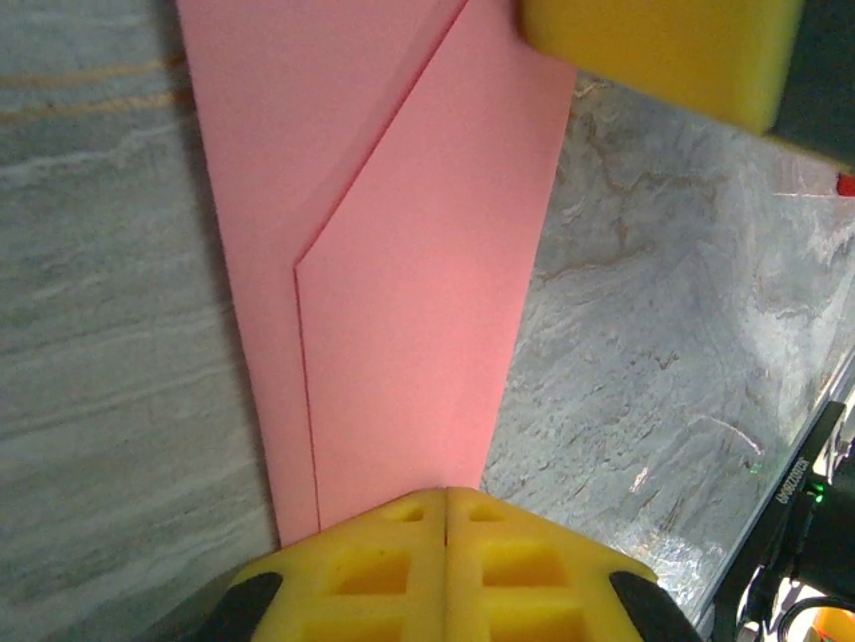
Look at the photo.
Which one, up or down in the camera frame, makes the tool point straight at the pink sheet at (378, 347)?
Up.
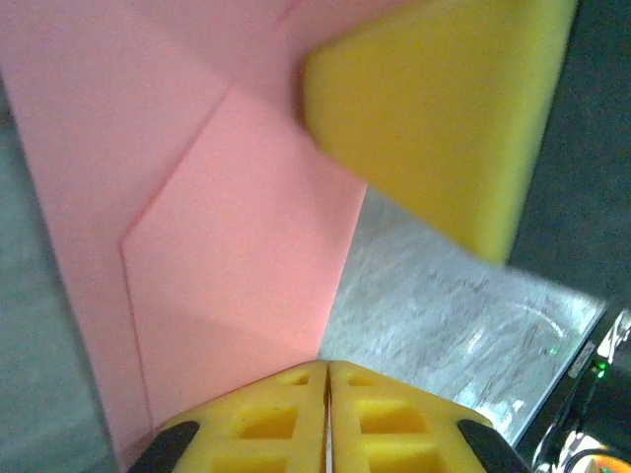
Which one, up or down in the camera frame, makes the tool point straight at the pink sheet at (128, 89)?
Up.
